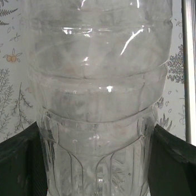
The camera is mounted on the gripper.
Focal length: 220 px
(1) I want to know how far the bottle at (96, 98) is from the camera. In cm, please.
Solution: 8.8 centimetres
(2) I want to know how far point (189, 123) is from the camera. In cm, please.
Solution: 29.7 centimetres
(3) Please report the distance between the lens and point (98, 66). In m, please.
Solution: 0.088 metres
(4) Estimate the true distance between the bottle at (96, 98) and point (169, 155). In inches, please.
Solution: 1.5 inches
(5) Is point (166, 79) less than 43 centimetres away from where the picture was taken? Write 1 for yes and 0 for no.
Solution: 1
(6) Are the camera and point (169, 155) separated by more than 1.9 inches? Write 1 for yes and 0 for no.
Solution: 1
